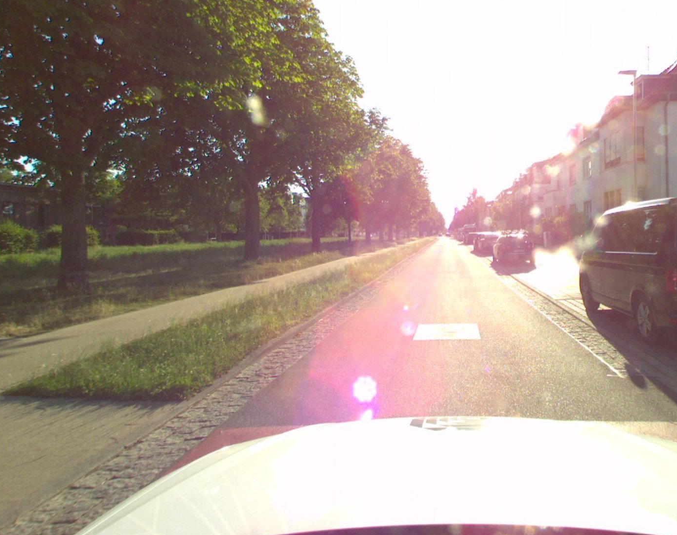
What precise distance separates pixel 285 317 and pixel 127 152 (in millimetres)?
6466

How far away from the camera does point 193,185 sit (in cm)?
2003

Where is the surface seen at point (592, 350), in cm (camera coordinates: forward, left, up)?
(563, -327, -108)

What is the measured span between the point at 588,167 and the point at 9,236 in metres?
42.1

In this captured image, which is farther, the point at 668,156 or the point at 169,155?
the point at 668,156

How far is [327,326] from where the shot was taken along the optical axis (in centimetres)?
875

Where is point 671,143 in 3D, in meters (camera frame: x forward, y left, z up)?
(18.54, -15.06, 5.52)

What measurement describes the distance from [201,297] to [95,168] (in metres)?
4.40

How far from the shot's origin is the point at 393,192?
154ft

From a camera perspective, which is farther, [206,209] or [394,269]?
[206,209]

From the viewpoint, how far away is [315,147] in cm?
2013

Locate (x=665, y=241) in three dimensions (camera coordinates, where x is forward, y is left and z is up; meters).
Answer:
(5.13, -4.02, 0.30)

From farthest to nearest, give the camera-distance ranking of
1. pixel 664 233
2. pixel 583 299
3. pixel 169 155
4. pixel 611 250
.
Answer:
pixel 169 155, pixel 583 299, pixel 611 250, pixel 664 233

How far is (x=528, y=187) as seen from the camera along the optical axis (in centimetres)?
5293

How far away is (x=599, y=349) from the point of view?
576cm

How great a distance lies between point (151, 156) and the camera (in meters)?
14.9

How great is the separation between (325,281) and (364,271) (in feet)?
6.31

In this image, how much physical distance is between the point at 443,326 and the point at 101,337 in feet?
16.9

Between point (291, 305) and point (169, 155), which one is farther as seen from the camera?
point (169, 155)

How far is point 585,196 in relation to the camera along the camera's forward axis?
30406 millimetres

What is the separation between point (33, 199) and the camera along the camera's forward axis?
6161 centimetres

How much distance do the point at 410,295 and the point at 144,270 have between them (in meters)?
11.2

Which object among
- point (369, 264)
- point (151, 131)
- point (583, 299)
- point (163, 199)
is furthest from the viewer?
point (369, 264)
